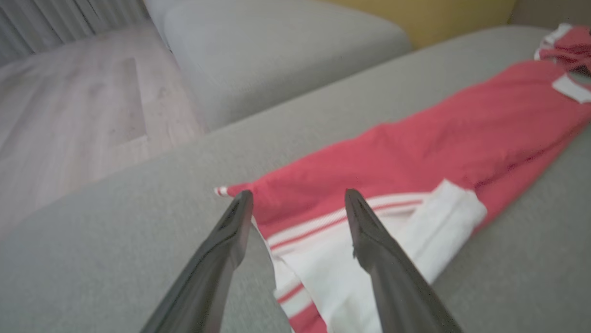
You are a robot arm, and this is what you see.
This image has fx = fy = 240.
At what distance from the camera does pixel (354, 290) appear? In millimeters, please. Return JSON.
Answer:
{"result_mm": 140}
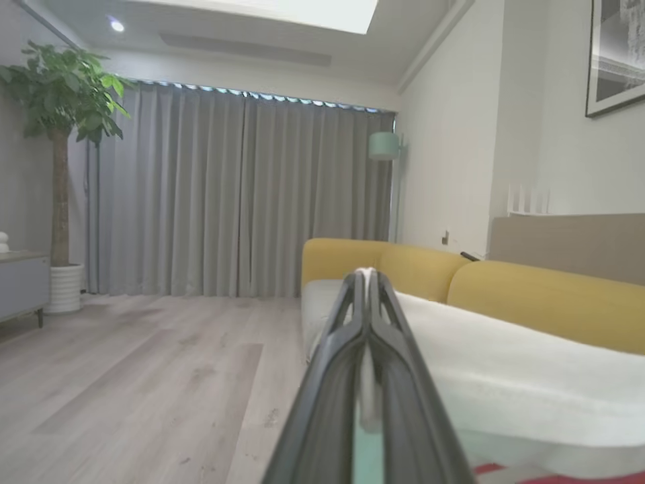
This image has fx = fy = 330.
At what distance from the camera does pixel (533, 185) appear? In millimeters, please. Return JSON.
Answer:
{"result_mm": 1654}
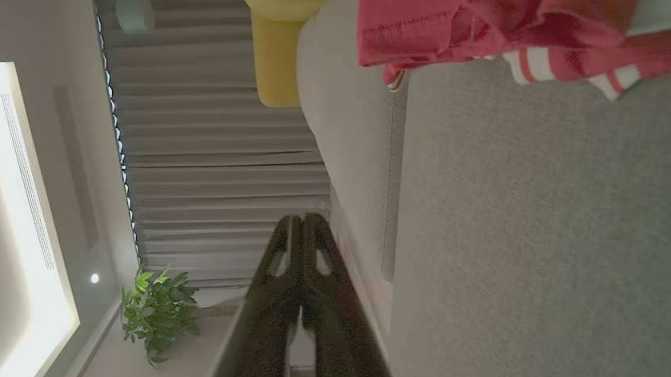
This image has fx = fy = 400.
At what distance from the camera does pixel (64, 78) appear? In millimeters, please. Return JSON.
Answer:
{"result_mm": 3176}
